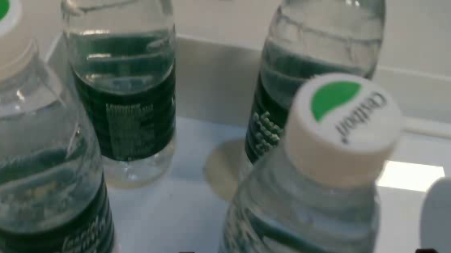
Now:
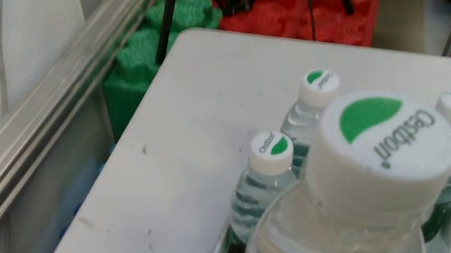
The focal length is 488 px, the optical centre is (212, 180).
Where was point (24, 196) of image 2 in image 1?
out of view
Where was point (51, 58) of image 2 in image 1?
out of view
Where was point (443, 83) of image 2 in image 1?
out of view
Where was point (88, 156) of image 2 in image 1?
out of view
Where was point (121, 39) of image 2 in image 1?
out of view
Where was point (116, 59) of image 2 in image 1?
out of view
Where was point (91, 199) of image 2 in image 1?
out of view
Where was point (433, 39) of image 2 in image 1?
out of view
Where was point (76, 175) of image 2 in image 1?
out of view
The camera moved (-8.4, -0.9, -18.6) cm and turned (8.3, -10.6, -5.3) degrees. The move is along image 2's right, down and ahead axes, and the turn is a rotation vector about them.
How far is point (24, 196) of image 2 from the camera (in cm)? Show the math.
Same point in image 1: out of view, so can't triangulate
Depth by eye ≈ 81.3 cm
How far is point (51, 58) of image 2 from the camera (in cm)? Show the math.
Same point in image 1: out of view, so can't triangulate
Depth by eye ≈ 81.4 cm
